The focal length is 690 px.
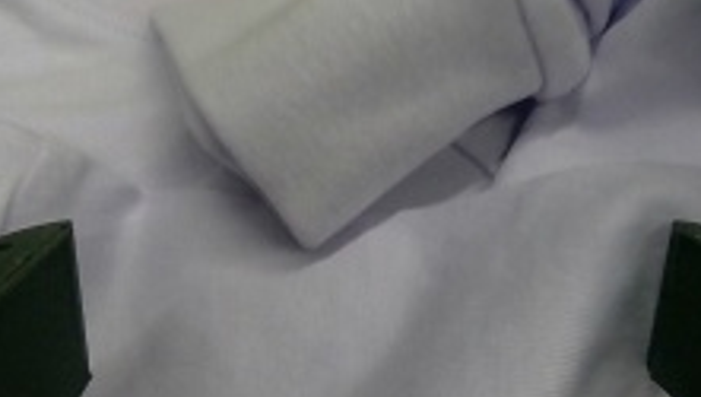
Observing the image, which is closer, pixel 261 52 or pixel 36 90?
pixel 261 52

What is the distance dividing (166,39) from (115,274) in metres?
0.039

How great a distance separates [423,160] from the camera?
0.103 m

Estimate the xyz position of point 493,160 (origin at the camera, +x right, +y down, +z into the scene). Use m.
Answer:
(0.022, -0.006, 0.109)

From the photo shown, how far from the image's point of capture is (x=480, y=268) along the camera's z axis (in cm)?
9.6

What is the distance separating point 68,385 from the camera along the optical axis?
0.083 metres

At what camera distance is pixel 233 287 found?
0.326 feet

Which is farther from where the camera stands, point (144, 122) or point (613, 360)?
point (144, 122)

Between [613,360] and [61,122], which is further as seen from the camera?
[61,122]

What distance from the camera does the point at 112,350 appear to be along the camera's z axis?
95 millimetres

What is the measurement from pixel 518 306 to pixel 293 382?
0.103 ft

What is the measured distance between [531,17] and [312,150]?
36 millimetres

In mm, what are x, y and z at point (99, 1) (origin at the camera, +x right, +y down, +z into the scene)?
(-51, -40, 138)

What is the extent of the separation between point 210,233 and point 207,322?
14 millimetres

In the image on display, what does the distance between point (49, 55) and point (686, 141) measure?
0.115 meters

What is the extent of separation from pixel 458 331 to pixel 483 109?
3.4 cm

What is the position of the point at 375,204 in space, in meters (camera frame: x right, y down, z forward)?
(0.004, 0.001, 0.106)

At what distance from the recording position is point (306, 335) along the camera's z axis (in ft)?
0.314

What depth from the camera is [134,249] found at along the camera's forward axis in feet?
0.339

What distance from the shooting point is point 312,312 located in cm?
9.7

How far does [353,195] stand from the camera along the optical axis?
0.100 meters
